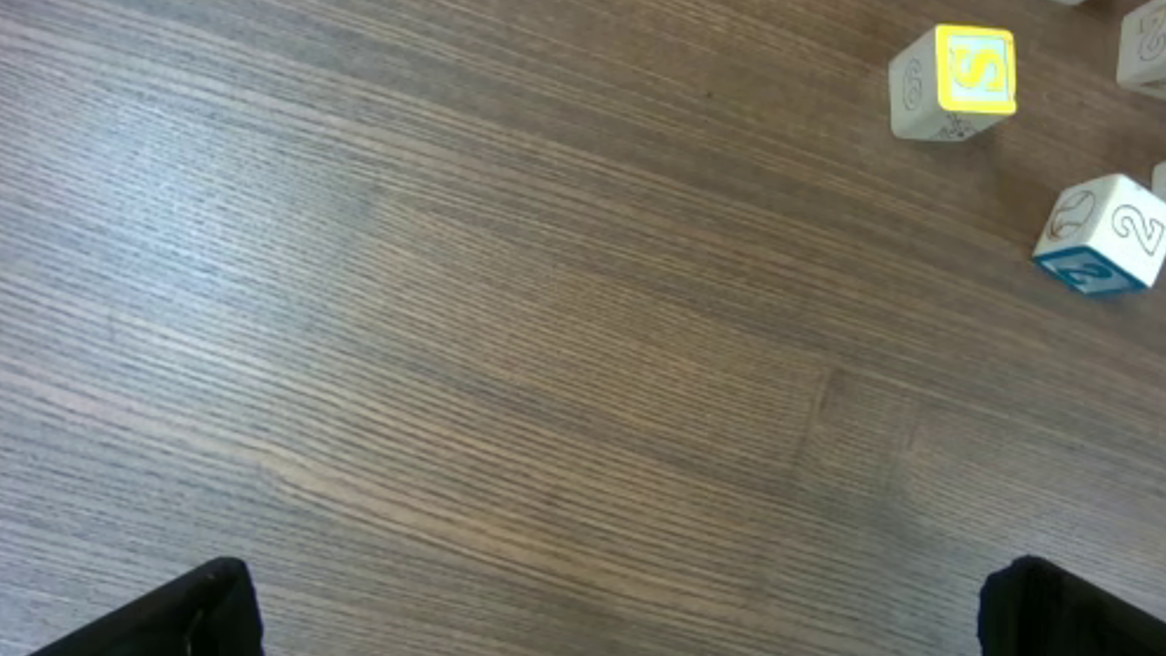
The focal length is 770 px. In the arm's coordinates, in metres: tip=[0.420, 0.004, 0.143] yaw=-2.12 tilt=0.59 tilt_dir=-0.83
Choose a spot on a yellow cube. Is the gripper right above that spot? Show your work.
Yellow cube: at (955, 81)
Where the gripper would land: (543, 483)
Error right in the picture ≈ 0.131 m
Error up in the picture ≈ 0.134 m
Picture right, in the arm's axes = (cos(yaw), sin(yaw)) = (cos(-2.12), sin(-2.12)) = (-0.522, -0.853)
Picture up, in the arm's axes = (-sin(yaw), cos(yaw)) = (0.853, -0.522)
Move = error right × picture right + error up × picture up = 0.131 × (-0.522, -0.853) + 0.134 × (0.853, -0.522) = (0.046, -0.182) m
Goal = tip + move = (0.420, 0.004) + (0.046, -0.182) = (0.466, -0.178) m
Length of the move = √(0.046² + (-0.182)²) = 0.188 m
Lined up (within 0.02 m)? 0.188 ≥ 0.02, so no
